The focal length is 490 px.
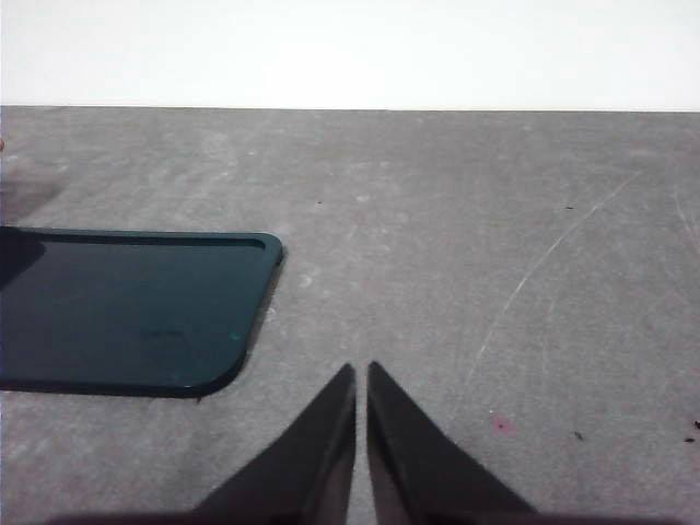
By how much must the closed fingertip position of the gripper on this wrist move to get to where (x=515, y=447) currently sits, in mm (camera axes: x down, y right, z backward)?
(60, 74, -114)

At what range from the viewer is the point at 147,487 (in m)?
0.22

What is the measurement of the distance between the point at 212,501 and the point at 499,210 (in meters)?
0.40

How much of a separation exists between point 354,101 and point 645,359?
1.667 feet

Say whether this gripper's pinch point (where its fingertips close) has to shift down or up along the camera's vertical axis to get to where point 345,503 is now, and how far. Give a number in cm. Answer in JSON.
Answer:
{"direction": "down", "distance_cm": 2.1}

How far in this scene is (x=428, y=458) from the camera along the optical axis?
0.08 meters

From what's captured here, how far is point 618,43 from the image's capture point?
24.07 inches

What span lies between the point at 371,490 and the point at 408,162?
0.38 meters

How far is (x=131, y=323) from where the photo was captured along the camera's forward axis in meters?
0.31

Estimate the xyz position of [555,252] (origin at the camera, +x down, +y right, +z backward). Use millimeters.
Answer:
(-7, 150, -378)

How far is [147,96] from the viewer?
0.70 m

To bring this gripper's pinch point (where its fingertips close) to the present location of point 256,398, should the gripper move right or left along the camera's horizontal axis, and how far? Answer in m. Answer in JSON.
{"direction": "left", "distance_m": 0.056}

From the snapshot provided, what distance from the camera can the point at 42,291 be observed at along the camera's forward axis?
34.4cm

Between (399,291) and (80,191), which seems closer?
(399,291)

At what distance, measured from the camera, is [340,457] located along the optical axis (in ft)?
0.30

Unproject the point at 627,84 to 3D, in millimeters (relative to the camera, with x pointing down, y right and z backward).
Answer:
(-227, 345, -637)

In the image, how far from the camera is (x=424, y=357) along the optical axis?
0.944 ft

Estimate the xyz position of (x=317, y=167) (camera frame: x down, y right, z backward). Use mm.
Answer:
(-99, -44, -523)

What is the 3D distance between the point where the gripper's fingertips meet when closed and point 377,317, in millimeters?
196

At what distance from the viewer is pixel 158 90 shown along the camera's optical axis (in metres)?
0.69

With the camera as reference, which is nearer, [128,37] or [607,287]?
[607,287]

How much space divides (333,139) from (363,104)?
11.6 centimetres

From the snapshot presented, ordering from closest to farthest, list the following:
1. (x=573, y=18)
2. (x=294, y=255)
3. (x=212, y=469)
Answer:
(x=212, y=469) < (x=294, y=255) < (x=573, y=18)

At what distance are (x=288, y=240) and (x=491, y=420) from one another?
219 millimetres

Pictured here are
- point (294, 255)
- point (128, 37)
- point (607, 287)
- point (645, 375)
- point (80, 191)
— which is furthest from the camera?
point (128, 37)

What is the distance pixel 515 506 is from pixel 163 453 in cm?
21.4

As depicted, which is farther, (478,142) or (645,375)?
(478,142)
